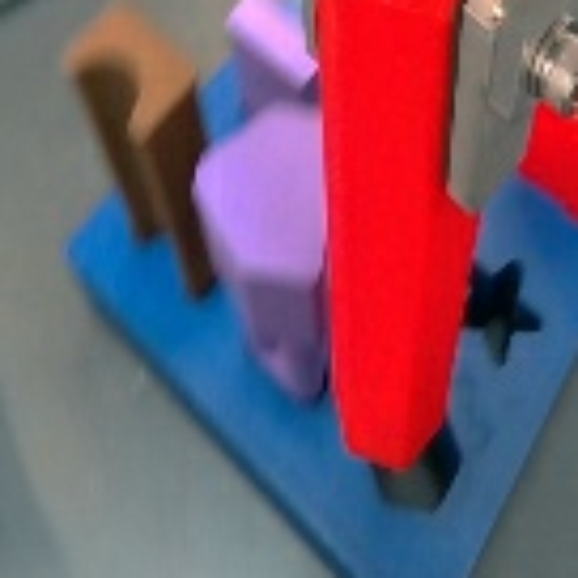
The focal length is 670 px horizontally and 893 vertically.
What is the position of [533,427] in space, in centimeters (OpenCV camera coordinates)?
(11.2, 4.8, 29.7)

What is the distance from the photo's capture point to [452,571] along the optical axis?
0.917 ft

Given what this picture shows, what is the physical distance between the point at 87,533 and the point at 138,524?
25mm

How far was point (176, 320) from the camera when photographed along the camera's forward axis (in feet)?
1.096

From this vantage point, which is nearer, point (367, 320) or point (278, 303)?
point (367, 320)

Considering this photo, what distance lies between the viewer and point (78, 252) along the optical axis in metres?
0.352

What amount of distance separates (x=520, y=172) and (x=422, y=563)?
16.4 cm

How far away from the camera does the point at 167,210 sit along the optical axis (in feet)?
0.931

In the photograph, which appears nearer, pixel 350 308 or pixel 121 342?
pixel 350 308

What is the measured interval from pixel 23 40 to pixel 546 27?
45.0 centimetres

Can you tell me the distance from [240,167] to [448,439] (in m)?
0.141

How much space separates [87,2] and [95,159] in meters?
0.109

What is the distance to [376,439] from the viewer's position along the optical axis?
21.1 cm

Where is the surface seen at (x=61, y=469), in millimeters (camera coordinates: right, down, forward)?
(-116, 69, 366)

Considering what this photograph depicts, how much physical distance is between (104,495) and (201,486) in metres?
0.050

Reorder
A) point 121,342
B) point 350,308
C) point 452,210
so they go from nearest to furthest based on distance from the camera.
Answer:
point 452,210 < point 350,308 < point 121,342

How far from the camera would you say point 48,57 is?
472 mm

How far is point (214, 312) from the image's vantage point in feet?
1.095

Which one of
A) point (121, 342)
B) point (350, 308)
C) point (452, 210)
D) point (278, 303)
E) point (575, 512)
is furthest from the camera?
point (121, 342)

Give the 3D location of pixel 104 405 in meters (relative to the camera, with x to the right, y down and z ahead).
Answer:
(-0.098, 0.046, 0.377)

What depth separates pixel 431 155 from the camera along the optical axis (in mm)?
129

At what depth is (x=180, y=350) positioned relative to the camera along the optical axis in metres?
0.328
